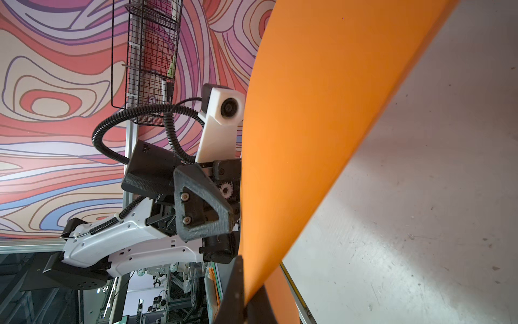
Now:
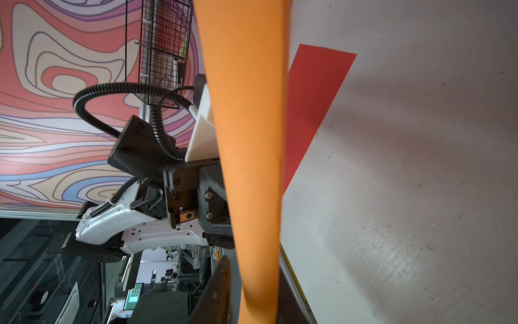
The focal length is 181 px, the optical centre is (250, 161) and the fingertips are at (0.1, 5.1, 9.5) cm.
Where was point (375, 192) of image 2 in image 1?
[361, 193]
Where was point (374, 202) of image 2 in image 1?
[360, 202]
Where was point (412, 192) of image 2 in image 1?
[392, 189]
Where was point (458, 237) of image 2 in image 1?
[434, 225]
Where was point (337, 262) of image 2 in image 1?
[332, 262]
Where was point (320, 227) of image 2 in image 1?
[313, 231]
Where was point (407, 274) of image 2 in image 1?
[395, 265]
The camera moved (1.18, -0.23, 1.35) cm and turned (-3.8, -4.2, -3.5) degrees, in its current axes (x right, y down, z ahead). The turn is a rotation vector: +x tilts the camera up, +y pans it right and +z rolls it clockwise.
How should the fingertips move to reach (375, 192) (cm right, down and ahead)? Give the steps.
Same point in image 1: (361, 193)
Lens distortion: small
Corrected for the turn = (361, 193) rotated by (3.8, 4.2, 3.5) degrees = (377, 189)
Shift in y = 189 - 192 = -3 px, too small to triangulate
Depth by eye: about 23.2 cm
Right of the camera: about 16.1 cm
Down from the camera: about 3.7 cm
Offset = (right, down, depth) - fingertips = (16.1, 3.7, 23.2) - (0.1, 5.1, 9.5) = (16.0, -1.4, 13.7) cm
If I closed now, would that point be between the fingertips? no
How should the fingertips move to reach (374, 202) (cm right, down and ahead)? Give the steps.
Same point in image 1: (360, 202)
Lens distortion: small
Corrected for the turn = (360, 202) rotated by (3.8, 4.2, 3.5) degrees = (375, 198)
Shift in y = 198 - 202 = -4 px, too small to triangulate
Depth by eye: about 23.2 cm
Right of the camera: about 15.9 cm
Down from the camera: about 4.8 cm
Offset = (right, down, depth) - fingertips = (15.9, 4.8, 23.2) - (0.1, 5.1, 9.5) = (15.8, -0.3, 13.7) cm
If I closed now, would that point be between the fingertips? no
